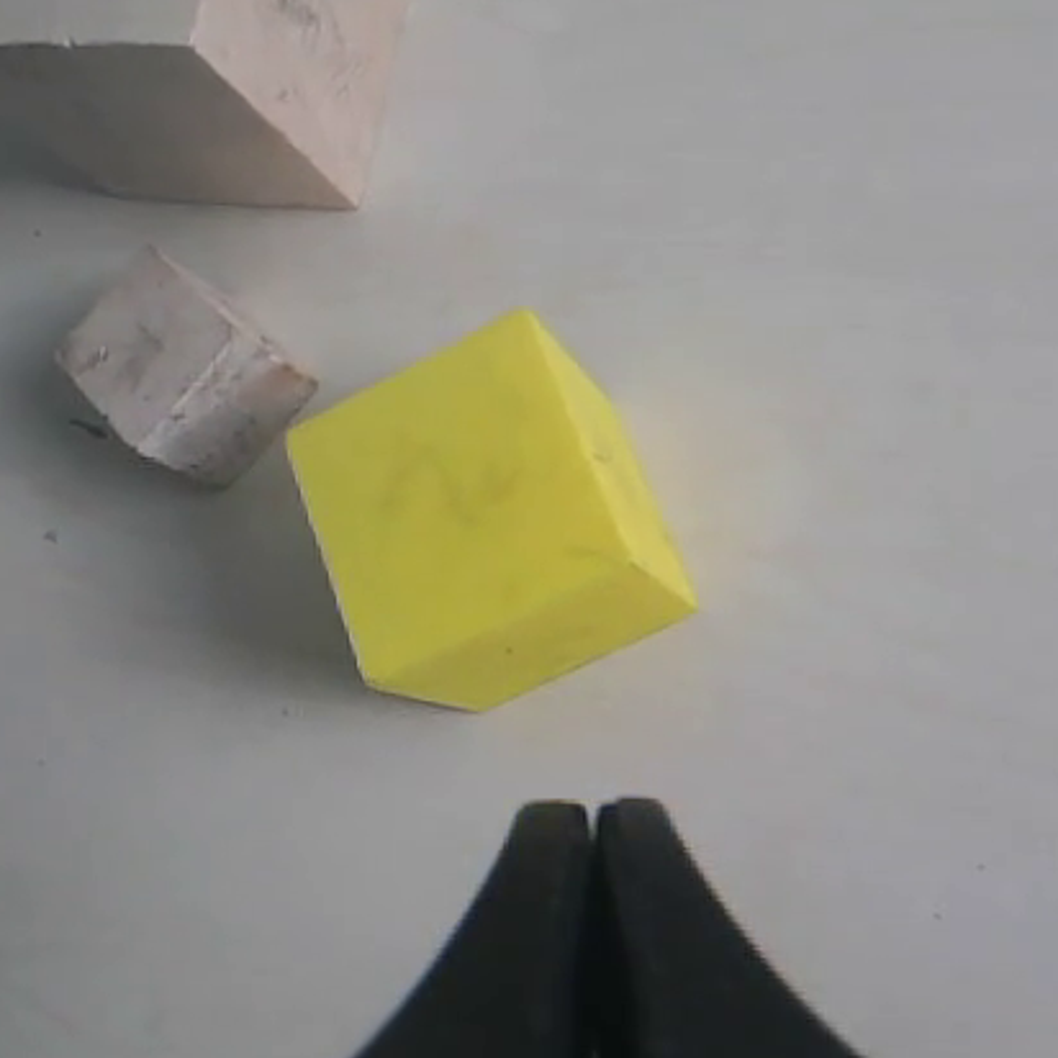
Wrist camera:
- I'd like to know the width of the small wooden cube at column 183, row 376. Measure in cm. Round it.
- 5 centimetres
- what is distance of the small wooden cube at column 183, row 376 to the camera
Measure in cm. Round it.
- 31 centimetres
